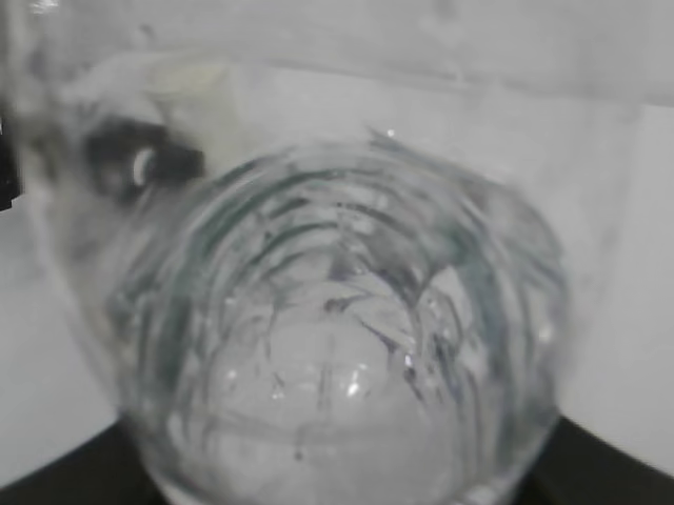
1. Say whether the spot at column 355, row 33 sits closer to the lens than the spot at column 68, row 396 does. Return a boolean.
False
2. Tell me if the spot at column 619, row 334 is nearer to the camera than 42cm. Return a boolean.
True
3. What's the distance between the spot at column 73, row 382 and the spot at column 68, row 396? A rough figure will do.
1cm.
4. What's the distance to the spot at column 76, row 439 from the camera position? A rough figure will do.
27cm.
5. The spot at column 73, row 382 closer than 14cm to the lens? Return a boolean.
False
